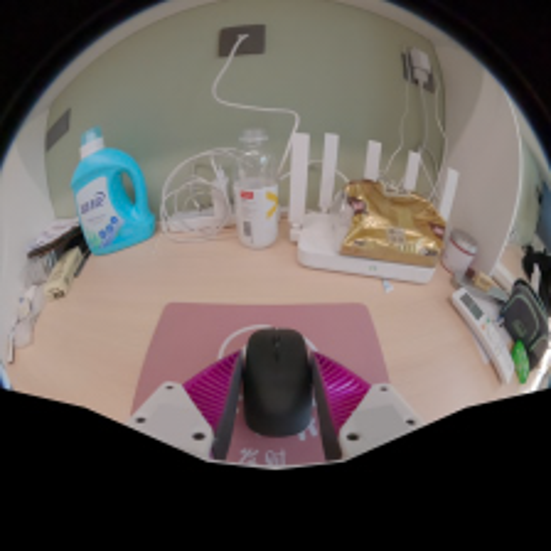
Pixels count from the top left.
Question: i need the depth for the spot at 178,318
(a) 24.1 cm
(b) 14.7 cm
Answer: a

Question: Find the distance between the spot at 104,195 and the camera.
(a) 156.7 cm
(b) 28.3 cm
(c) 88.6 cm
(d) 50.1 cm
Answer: b

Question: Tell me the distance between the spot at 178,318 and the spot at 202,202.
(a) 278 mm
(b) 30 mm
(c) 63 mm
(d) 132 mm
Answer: a

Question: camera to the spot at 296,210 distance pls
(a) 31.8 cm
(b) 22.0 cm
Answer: a

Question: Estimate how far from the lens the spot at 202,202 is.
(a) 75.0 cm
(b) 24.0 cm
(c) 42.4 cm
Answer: c

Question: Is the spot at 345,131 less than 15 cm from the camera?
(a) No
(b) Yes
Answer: a

